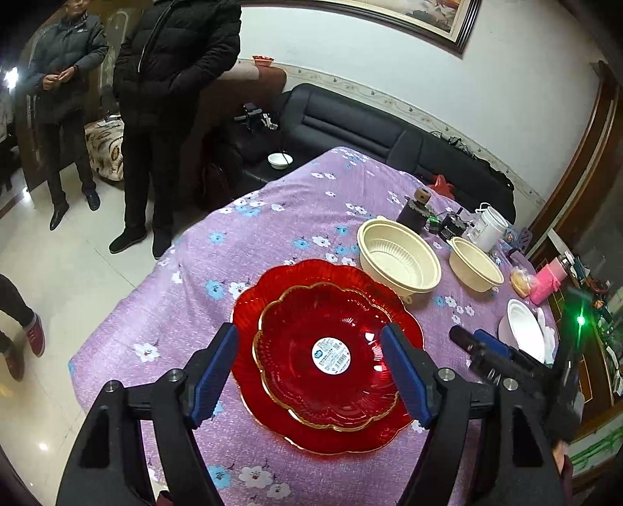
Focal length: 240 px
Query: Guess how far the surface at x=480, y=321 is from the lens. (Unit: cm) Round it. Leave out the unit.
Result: 35
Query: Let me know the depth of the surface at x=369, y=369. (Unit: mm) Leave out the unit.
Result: 235
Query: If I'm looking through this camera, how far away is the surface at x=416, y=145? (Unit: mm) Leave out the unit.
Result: 1295
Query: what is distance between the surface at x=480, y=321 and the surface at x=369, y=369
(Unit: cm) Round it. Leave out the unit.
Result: 28
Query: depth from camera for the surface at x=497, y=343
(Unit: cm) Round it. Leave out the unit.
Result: 20
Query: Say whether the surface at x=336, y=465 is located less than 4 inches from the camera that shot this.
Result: no
